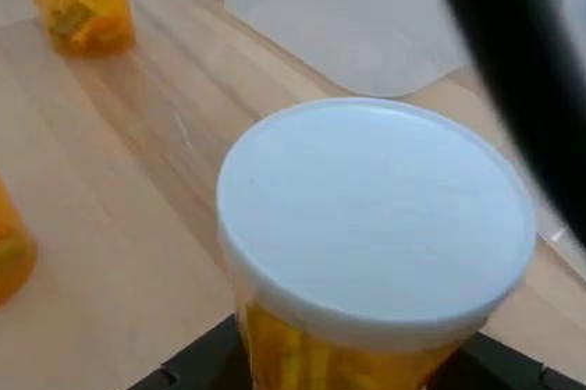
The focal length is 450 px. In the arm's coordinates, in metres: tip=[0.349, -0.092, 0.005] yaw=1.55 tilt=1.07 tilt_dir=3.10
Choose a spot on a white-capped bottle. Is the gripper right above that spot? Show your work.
White-capped bottle: pixel (373, 262)
Going straight down, the gripper lands at: (344, 327)
Error right in the image: about -0.003 m
Error up in the image: about -0.020 m (as if seen from straight overhead; perspective puts the point's pixel above the landing spot)
Image right, in the arm's axes = (cos(yaw), sin(yaw)) = (cos(1.55), sin(1.55)) = (0.021, 1.000)
Image up, in the arm's axes = (-sin(yaw), cos(yaw)) = (-1.000, 0.021)
Move = error right * image right + error up * image up = -0.003 * (0.021, 1.000) + (-0.020) * (-1.000, 0.021) = (0.020, -0.003) m
New position = tip + move = (0.349, -0.092) + (0.020, -0.003) = (0.369, -0.095) m
Length of the move = sqrt(0.020^2 + (-0.003)^2) = 0.02022 m
Lined up (within 0.02 m)? 0.02022 >= 0.02, so no
